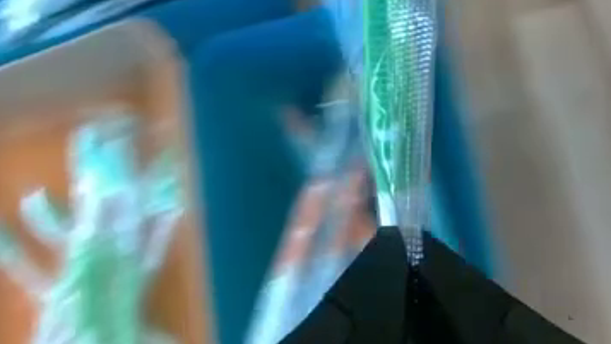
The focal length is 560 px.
- farther one between the spot at pixel <156, 115> and the spot at pixel <447, 235>: the spot at pixel <156, 115>
- farther from camera (the spot at pixel <110, 83> vs the spot at pixel <572, 120>): the spot at pixel <110, 83>
- 3D distance between the spot at pixel <543, 19> and the spot at pixel <110, 83>: 25.3 centimetres
- the spot at pixel <543, 19> camera depth: 29.9 centimetres
- straight-line distance the spot at pixel <447, 235> to the spot at pixel <156, 115>: 18.7 centimetres
- farther item, the spot at pixel <216, 91> vs the spot at pixel <93, 7>: the spot at pixel <93, 7>
- d(the spot at pixel <572, 120>, the spot at pixel <93, 7>): 29.6 centimetres
